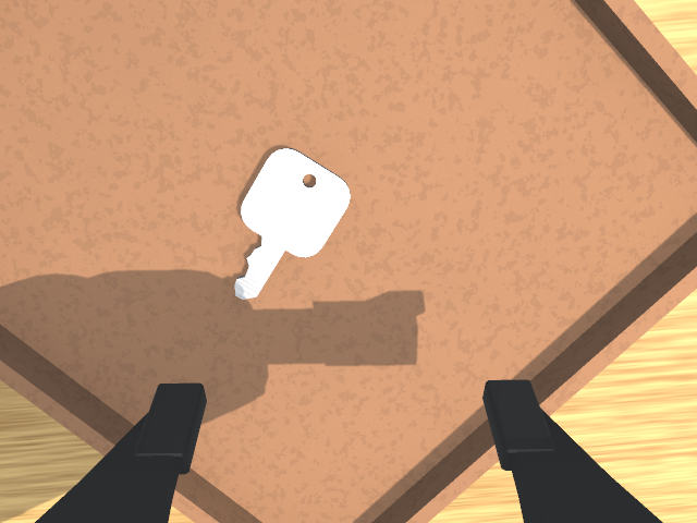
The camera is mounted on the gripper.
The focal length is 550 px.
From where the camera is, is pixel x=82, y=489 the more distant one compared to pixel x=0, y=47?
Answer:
no
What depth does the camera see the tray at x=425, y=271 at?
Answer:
172 millimeters
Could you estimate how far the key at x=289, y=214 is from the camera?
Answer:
162 millimeters
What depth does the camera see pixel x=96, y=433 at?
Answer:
169 millimeters
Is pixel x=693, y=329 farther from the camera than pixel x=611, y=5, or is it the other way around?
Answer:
pixel x=693, y=329
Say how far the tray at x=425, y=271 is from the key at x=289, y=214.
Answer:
45 millimeters
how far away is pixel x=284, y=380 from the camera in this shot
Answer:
180 millimeters
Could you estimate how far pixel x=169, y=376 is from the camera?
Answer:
179 millimeters
